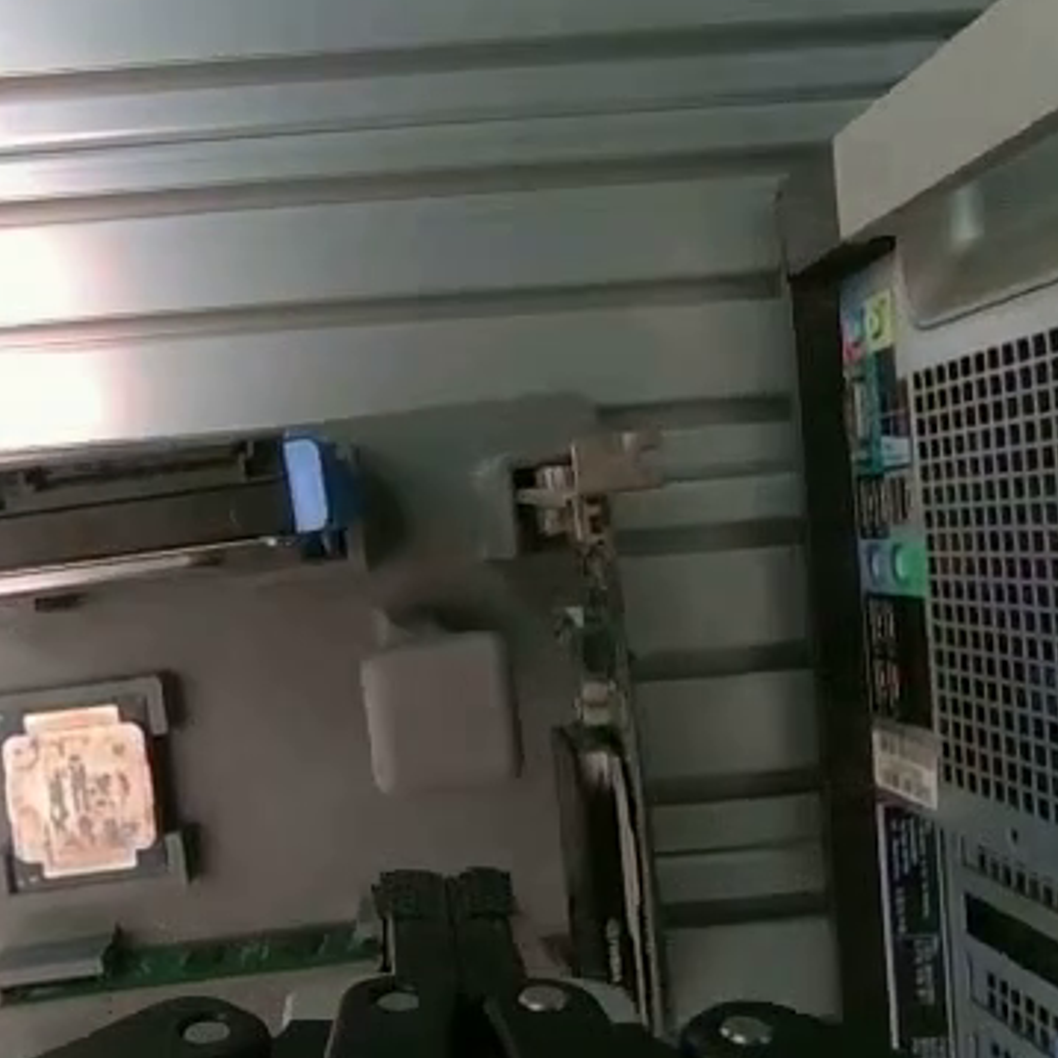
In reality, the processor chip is 0.043 m wide.
